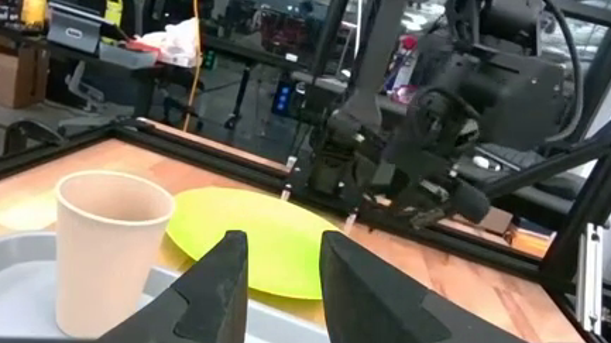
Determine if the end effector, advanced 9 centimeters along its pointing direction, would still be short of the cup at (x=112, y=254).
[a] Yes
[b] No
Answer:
[a] Yes
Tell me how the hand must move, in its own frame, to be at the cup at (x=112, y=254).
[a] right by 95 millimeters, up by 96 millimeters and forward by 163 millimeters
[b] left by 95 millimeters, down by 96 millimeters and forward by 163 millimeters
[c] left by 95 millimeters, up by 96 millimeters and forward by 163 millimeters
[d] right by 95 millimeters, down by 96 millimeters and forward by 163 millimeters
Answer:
[b] left by 95 millimeters, down by 96 millimeters and forward by 163 millimeters
